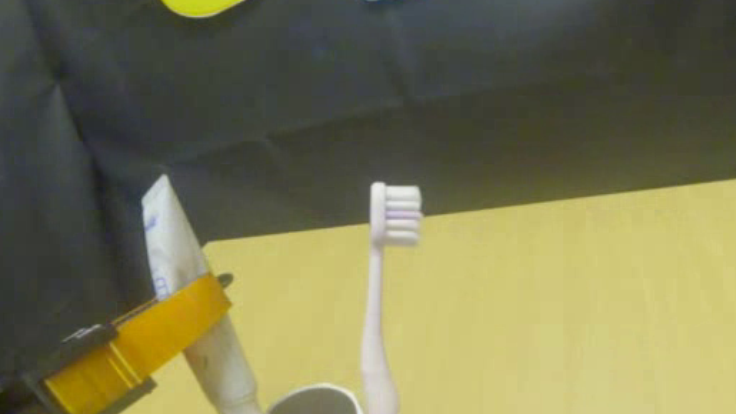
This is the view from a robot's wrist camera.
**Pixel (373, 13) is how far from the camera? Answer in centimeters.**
60.8 cm

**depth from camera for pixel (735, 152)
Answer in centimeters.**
45.7 cm

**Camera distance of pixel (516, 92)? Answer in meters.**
0.572 m

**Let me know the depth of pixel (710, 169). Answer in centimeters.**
48.8 cm

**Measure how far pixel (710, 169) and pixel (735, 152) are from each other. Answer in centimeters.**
4.6 cm

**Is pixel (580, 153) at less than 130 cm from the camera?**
yep

